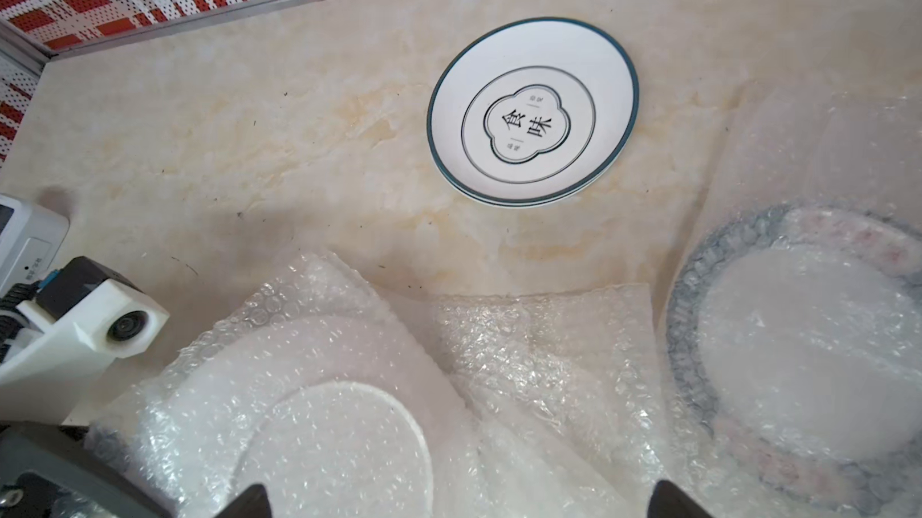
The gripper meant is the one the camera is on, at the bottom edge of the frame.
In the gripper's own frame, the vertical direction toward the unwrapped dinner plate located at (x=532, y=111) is up.
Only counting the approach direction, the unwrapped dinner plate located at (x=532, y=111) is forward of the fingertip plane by 0.321 m.
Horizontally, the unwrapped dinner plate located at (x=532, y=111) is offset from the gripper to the right.
